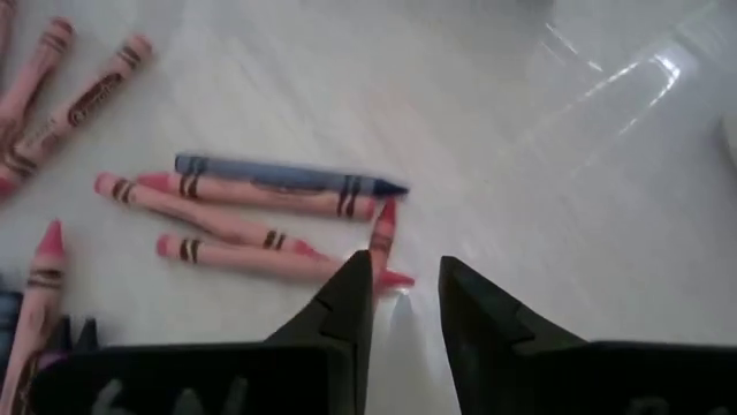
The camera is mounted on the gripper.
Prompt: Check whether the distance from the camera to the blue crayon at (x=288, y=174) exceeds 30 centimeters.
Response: no

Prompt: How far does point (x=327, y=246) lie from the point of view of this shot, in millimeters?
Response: 167 millimeters

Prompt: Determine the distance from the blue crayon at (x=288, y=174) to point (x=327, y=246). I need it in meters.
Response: 0.036 meters

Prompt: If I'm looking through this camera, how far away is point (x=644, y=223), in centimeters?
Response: 19.4 centimeters

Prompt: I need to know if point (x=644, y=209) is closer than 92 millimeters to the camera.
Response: no

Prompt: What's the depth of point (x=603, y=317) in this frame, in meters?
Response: 0.170 meters

